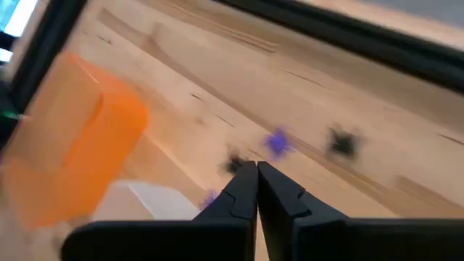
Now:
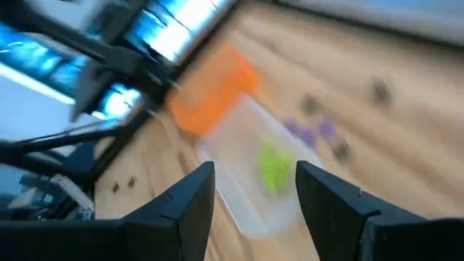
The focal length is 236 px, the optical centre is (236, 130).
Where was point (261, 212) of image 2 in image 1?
out of view
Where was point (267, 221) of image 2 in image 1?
out of view
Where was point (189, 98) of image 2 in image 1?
[48, 149]
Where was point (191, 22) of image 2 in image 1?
out of view
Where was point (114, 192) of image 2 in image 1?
out of view
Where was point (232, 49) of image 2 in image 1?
[88, 78]
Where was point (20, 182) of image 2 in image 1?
out of view
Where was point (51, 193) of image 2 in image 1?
out of view
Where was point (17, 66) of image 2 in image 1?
out of view
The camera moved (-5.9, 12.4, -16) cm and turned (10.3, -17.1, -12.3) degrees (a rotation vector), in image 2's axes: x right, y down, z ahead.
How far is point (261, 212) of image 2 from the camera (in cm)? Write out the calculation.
Same point in image 1: out of view, so can't triangulate
Depth ≈ 34.4 cm
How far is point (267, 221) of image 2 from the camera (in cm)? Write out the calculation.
Same point in image 1: out of view, so can't triangulate
Depth ≈ 33.1 cm
